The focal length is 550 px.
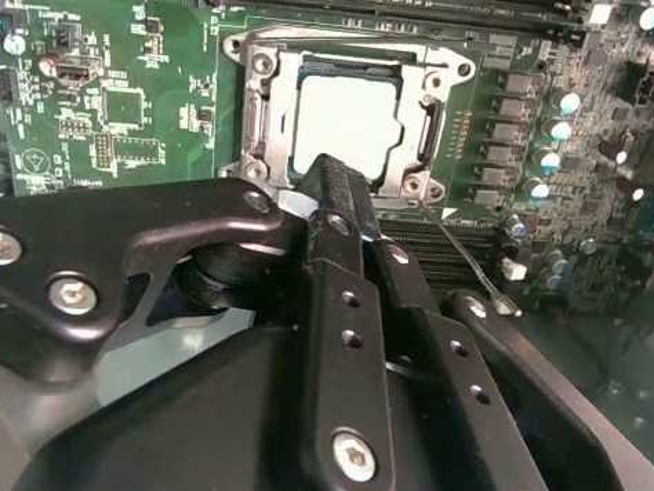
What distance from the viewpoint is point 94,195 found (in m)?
0.086

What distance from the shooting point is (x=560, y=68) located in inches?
9.09

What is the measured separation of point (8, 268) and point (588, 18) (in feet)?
0.698

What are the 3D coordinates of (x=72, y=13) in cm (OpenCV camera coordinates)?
(-10.1, -9.2, 20.5)

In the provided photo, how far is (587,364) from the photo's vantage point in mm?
264

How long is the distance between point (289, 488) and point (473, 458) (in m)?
0.026

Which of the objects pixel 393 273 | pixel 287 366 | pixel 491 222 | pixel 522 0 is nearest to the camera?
pixel 287 366

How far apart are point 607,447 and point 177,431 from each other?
0.071 meters

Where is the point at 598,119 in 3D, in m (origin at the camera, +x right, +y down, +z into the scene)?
(0.119, -0.056, 0.244)

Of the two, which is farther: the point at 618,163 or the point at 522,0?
the point at 618,163

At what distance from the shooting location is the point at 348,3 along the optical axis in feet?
0.684

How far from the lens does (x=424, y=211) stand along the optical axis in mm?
261

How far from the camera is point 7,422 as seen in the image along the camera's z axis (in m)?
0.061

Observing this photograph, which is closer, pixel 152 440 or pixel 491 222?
pixel 152 440

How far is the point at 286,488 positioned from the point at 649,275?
0.822ft

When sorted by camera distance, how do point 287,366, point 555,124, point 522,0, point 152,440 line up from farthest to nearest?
point 555,124, point 522,0, point 287,366, point 152,440

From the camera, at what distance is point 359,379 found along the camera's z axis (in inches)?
2.99

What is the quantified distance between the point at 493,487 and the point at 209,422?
36mm

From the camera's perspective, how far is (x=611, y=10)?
220mm

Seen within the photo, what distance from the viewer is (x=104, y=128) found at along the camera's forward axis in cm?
23.0

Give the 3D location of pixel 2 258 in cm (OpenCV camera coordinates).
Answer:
(-4.1, 0.2, 6.7)

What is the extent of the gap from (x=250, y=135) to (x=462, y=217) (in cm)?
10.9

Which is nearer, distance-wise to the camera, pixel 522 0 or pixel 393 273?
pixel 393 273
